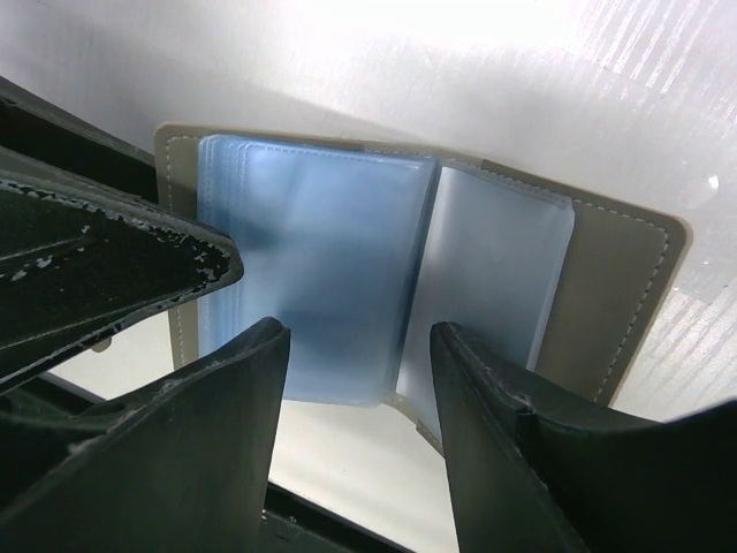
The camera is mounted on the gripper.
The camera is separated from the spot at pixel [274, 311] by 16 centimetres.
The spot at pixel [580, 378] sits 14 centimetres from the camera.
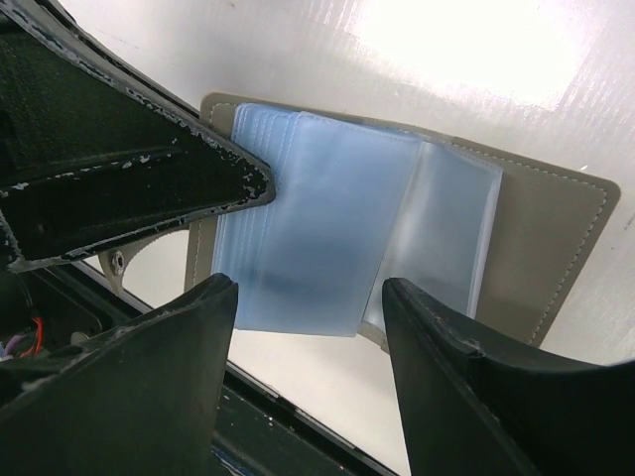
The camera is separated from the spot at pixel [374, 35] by 18 centimetres.
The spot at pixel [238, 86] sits 21 centimetres from the camera.
